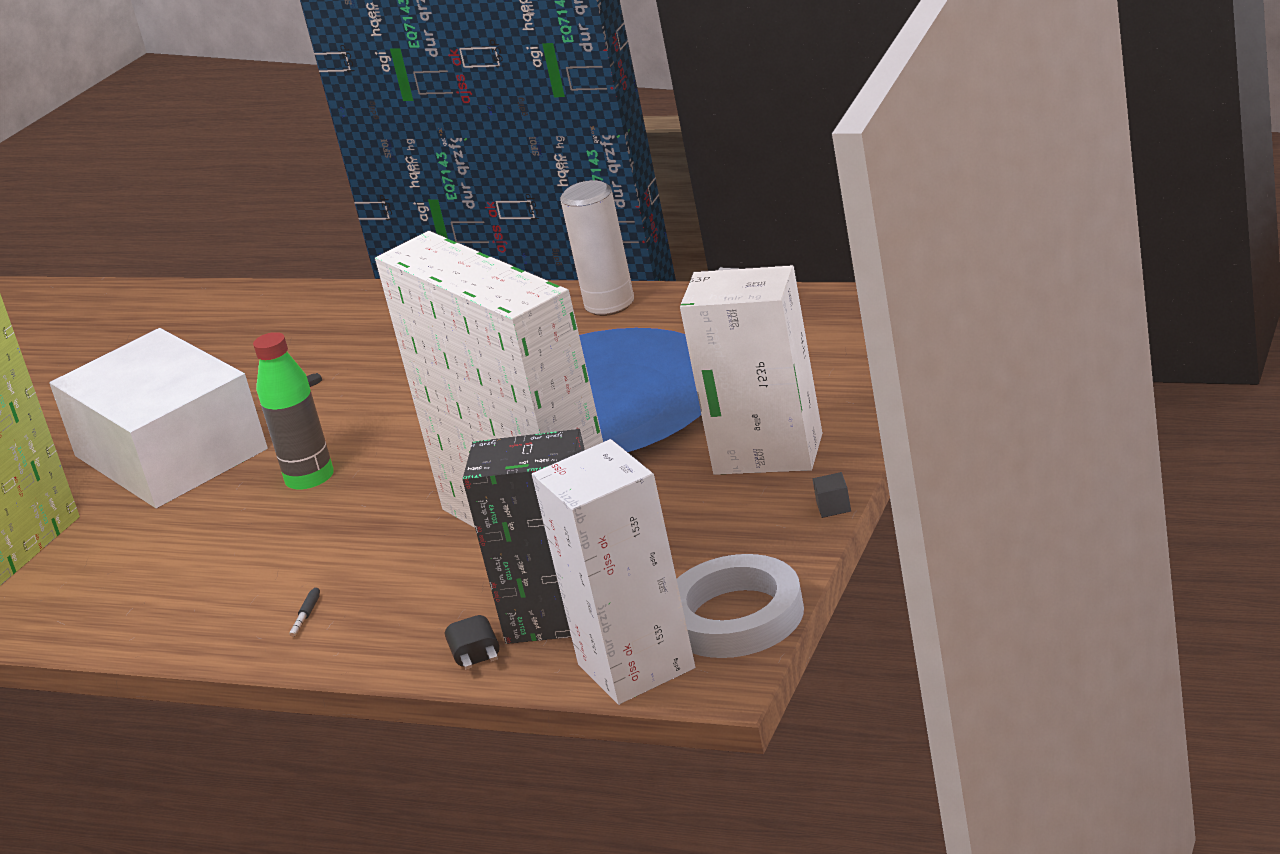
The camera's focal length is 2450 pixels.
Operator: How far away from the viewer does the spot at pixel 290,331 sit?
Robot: 2.65 meters
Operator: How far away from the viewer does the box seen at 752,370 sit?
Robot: 2.16 meters
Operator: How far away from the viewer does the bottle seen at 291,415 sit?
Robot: 2.31 meters
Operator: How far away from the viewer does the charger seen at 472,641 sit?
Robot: 2.03 meters
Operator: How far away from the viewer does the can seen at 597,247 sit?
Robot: 2.50 meters
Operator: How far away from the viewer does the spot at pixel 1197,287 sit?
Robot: 3.50 meters
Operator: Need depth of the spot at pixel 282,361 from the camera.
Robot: 2.29 meters
